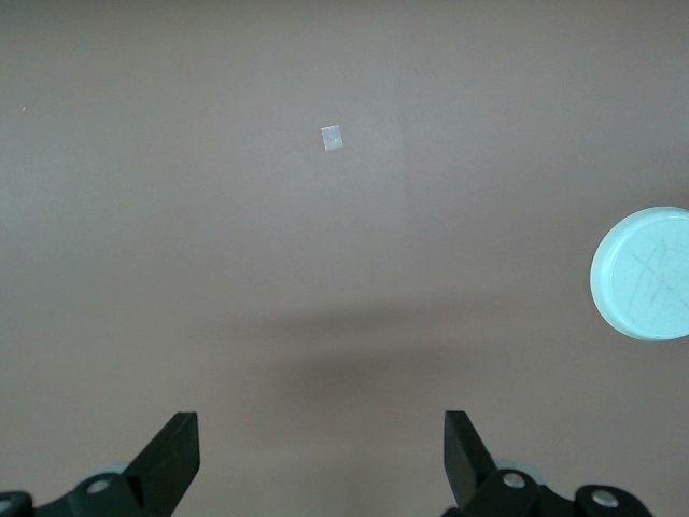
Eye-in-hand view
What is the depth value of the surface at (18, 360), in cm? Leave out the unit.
60.6
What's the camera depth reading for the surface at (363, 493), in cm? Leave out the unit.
61.4
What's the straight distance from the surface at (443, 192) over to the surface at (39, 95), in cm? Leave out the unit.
55.5
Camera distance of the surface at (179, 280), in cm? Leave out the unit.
58.1
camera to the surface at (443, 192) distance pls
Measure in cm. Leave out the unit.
55.3
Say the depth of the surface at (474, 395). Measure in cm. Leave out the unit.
58.7
